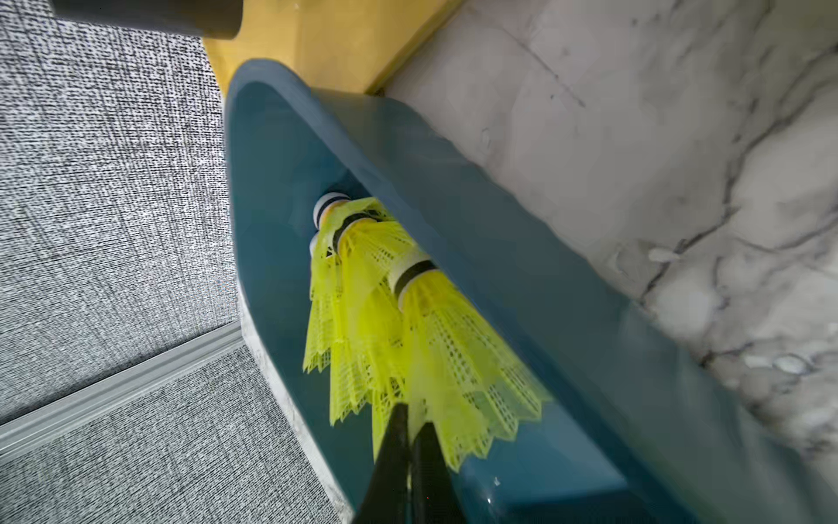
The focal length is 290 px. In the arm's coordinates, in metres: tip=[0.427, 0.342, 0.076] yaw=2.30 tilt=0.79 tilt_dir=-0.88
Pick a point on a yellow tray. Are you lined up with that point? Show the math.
Yellow tray: pixel (345, 42)
Where the gripper would land if lowered straight down: (502, 334)
Offset right in the image ≈ -0.102 m
Offset up in the image ≈ 0.114 m
Image right, in the arm's axes = (cos(yaw), sin(yaw)) = (cos(2.30), sin(2.30)) = (-0.666, 0.746)
Image up, in the arm's axes = (-sin(yaw), cos(yaw)) = (-0.746, -0.666)
Move = offset right × image right + offset up × image up = -0.102 × (-0.666, 0.746) + 0.114 × (-0.746, -0.666) = (-0.017, -0.152) m
Target = tip + move = (0.427, 0.342) + (-0.017, -0.152) = (0.410, 0.190) m
Length of the move = √((-0.017)² + (-0.152)²) = 0.153 m
Lined up (within 0.02 m)? 0.153 ≥ 0.02, so no
